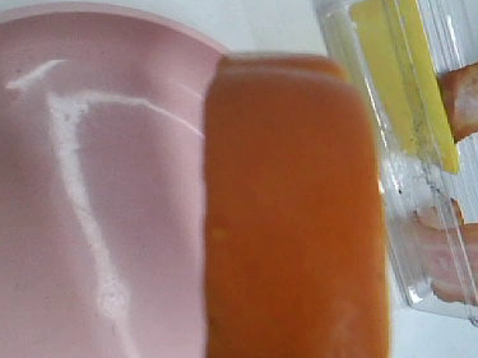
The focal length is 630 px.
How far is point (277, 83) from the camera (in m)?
0.074
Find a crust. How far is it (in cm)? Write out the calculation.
Position in the image: (296, 291)
Endpoints: (207, 318), (389, 318)
Apparent size = 389 - 207 = 182 px
Real size ≈ 2.0 cm
Depth = focal length * real size / apparent size = 630 * 2.0 / 182 = 6.9 cm
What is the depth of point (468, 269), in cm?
31.5
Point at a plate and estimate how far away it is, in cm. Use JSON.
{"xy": [3, 303], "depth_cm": 21.3}
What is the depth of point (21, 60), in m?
0.213
